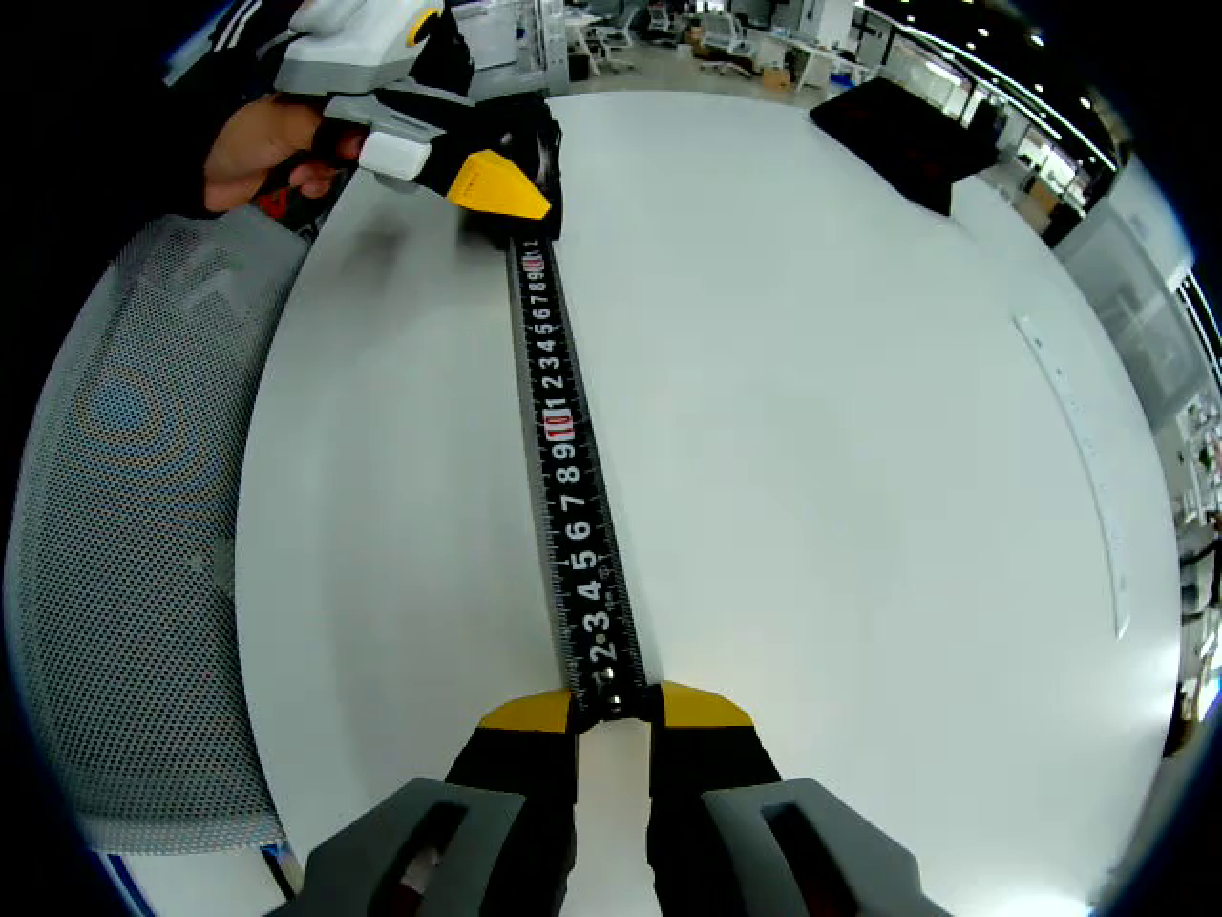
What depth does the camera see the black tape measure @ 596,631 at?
113 millimetres
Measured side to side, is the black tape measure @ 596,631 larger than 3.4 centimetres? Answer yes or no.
no
